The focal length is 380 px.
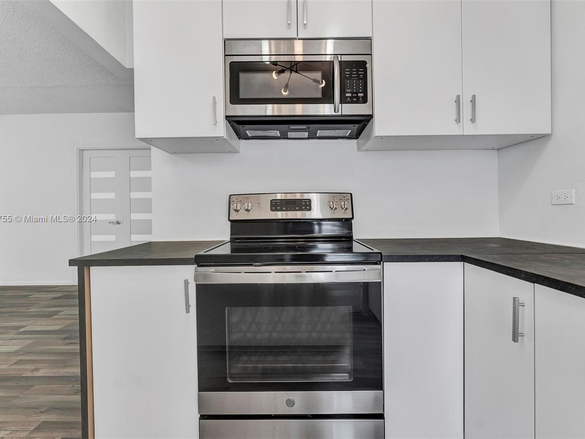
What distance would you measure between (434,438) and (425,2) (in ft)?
6.52

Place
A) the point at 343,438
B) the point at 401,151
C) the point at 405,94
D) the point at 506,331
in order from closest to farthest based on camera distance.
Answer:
1. the point at 506,331
2. the point at 343,438
3. the point at 405,94
4. the point at 401,151

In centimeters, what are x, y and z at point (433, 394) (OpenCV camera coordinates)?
(59, 73, 157)

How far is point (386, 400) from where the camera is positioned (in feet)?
5.15

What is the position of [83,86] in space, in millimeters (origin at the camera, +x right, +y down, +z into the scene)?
(-2300, -1468, 4159)

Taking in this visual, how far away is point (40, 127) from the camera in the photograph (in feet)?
17.3

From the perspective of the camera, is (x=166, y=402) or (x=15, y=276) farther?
(x=15, y=276)

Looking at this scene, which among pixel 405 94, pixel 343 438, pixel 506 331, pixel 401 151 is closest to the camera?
pixel 506 331

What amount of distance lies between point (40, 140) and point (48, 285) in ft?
6.66

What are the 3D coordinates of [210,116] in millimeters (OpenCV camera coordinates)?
(-402, -504, 1843)

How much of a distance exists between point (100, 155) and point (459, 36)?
4.96 meters

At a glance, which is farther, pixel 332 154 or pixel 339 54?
pixel 332 154

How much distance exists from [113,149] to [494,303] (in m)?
5.27

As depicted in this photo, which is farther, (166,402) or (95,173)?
(95,173)

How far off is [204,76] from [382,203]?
1206 mm

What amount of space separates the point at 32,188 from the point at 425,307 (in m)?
5.66

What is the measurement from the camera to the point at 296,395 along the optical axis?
154 cm

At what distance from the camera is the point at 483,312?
1.38 m

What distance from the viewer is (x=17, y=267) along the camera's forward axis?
535 centimetres

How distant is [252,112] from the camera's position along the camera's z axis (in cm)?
185

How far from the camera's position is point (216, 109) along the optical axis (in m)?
1.84

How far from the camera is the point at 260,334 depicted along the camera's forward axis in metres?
1.53

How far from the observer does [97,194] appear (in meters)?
5.35
